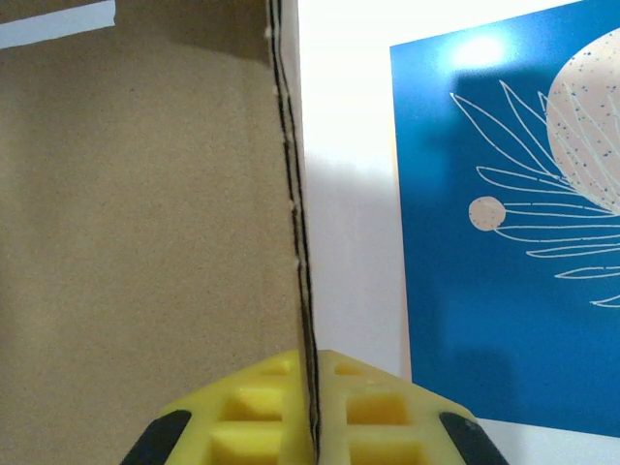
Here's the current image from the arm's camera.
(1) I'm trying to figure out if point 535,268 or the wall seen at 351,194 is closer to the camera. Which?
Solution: point 535,268
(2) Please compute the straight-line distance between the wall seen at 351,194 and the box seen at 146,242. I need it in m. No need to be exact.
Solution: approximately 0.35 m
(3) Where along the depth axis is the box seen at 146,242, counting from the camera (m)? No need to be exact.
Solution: approximately 0.12 m
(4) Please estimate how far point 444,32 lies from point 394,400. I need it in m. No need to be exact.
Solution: approximately 0.42 m
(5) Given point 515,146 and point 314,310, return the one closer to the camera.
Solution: point 515,146
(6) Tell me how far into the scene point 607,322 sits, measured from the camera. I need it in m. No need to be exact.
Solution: approximately 0.36 m
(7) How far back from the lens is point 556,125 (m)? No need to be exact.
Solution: approximately 0.36 m
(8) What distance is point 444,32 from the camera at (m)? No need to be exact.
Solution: approximately 0.39 m
